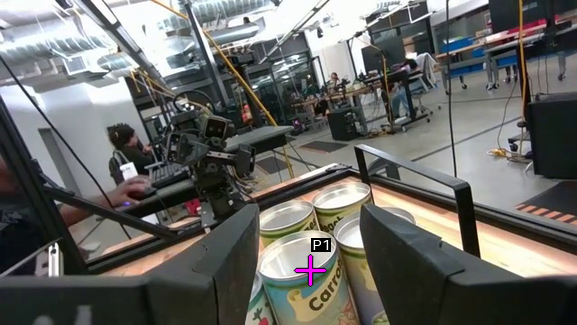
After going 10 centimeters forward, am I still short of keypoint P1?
nope

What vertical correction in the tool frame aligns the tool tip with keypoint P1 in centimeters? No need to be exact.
down 9 centimeters

